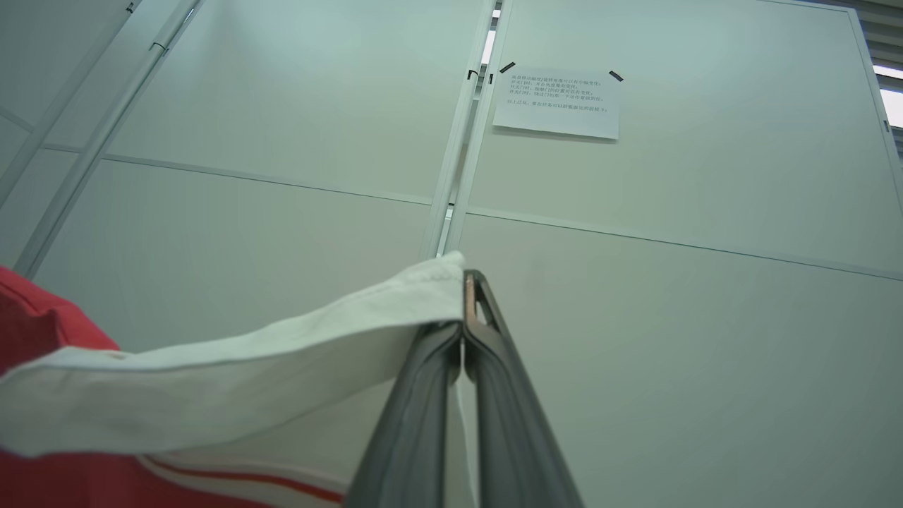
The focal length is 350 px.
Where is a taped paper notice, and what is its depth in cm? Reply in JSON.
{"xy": [556, 104], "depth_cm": 87.5}
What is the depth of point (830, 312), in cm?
65.8
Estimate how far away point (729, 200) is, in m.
0.75
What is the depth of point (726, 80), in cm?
86.2
